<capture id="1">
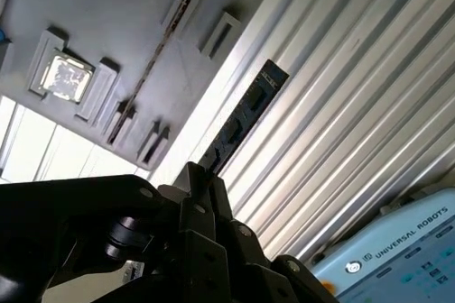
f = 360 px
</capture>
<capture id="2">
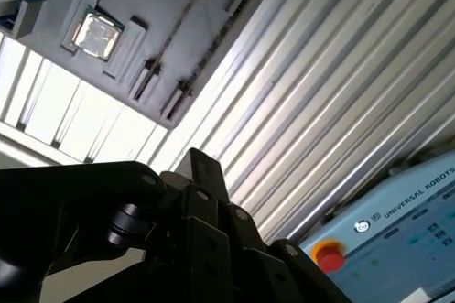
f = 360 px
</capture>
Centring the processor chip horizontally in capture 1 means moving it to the right.
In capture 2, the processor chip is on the left.
